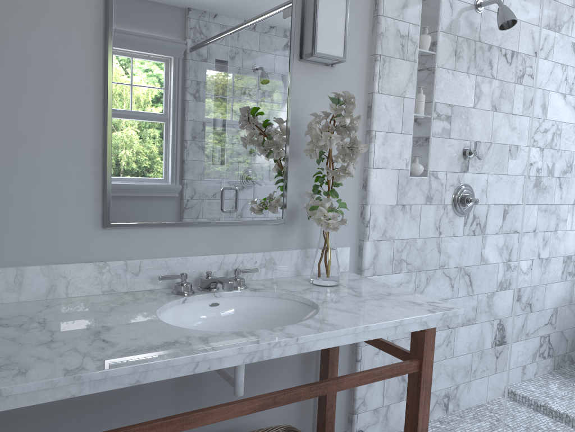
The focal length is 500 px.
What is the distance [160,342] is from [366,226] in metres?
1.21

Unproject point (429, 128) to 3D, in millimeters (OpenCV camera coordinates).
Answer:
(1460, -896, 5107)

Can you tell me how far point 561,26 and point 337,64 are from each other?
4287 mm

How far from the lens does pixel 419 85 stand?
5.42 m

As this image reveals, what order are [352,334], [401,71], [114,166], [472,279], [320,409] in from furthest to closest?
1. [401,71]
2. [472,279]
3. [320,409]
4. [114,166]
5. [352,334]

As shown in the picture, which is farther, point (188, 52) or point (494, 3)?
point (494, 3)

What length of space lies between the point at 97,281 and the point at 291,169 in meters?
0.84

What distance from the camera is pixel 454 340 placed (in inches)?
169

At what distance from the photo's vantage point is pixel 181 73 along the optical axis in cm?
171

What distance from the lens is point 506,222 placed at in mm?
4589

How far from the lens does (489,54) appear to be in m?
5.18

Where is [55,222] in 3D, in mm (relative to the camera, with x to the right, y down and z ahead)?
(-732, 20, 1571)

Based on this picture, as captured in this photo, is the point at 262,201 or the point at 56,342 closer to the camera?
the point at 56,342

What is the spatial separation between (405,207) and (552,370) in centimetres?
191

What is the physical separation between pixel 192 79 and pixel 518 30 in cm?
466

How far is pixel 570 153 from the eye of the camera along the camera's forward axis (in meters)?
4.85

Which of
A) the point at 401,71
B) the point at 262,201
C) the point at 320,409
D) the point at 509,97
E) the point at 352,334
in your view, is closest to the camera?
the point at 352,334

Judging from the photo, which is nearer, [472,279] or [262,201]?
[262,201]

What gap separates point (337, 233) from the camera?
218 cm

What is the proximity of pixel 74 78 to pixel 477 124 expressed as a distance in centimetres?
429

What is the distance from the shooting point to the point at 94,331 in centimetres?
130

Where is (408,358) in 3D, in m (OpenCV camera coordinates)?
(0.42, 0.49, 1.73)

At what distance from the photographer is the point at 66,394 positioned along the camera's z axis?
40.7 inches
